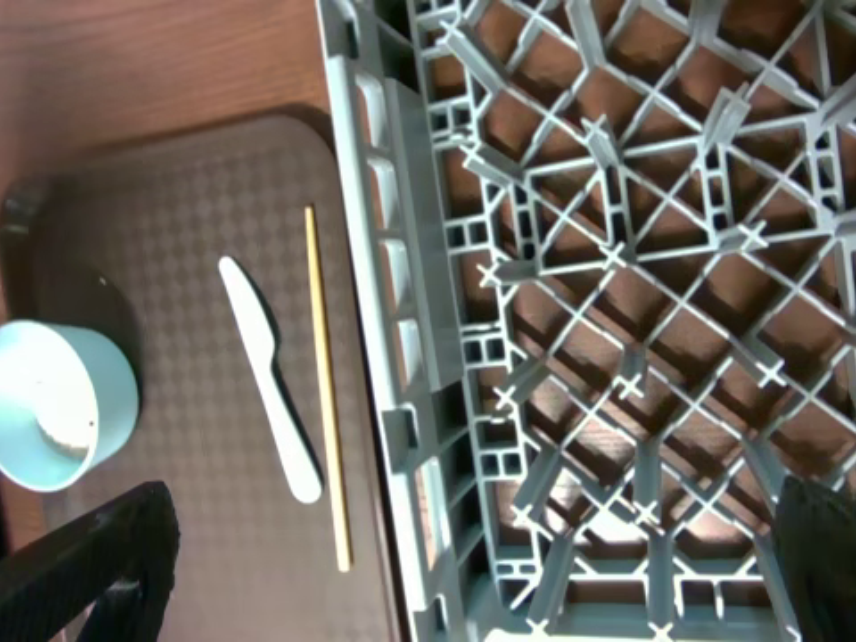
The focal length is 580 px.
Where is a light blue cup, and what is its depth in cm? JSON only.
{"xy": [50, 366], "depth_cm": 42.5}
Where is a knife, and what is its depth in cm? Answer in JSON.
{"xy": [257, 336], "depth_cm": 38.4}
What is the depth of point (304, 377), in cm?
38.1
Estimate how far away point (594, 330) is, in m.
0.323
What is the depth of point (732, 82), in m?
0.290
